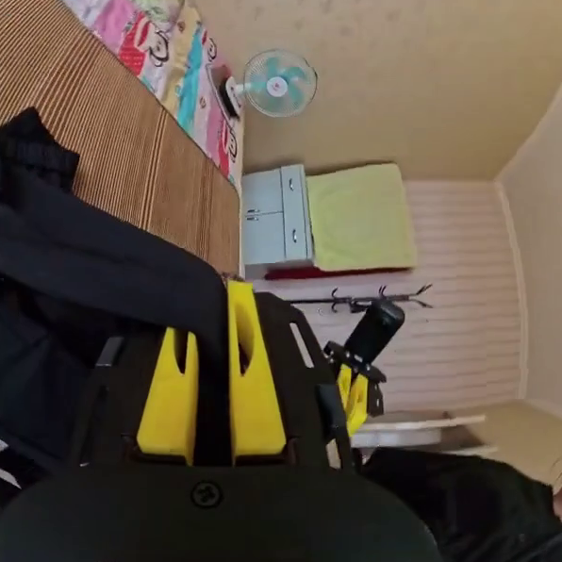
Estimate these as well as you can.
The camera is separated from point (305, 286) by 2.41m.
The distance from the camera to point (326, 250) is 2.21m.
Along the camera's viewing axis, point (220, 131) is 1.06m out.
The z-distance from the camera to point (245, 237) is 2.17m.
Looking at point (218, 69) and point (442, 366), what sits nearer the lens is point (218, 69).
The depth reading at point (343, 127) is 1.80m.
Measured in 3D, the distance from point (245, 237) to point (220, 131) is 1.15m.
